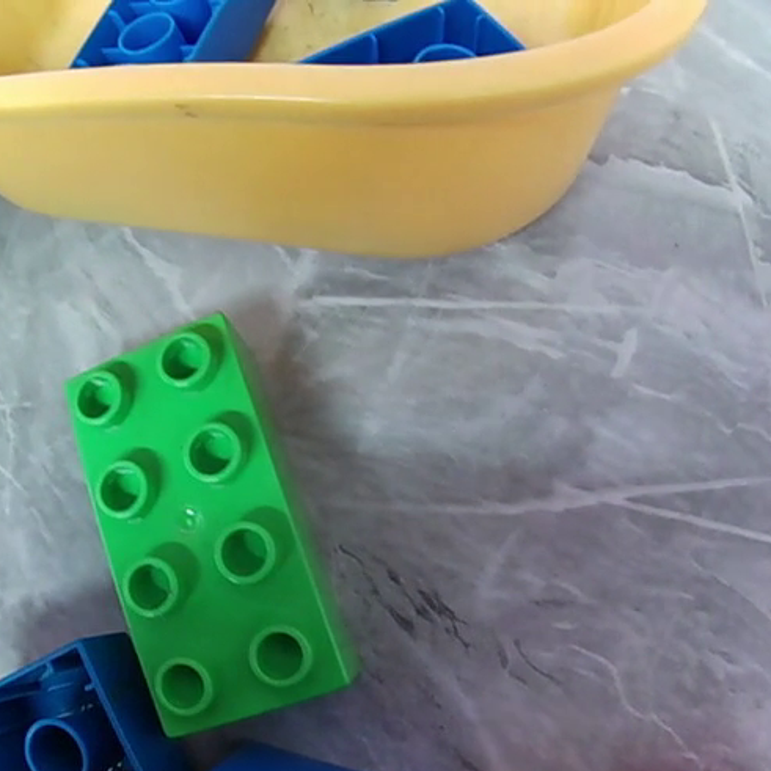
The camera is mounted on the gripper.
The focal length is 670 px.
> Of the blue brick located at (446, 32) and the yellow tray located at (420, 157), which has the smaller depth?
The yellow tray
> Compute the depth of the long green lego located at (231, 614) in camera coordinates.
9.9 centimetres
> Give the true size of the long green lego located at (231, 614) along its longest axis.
6.2 centimetres
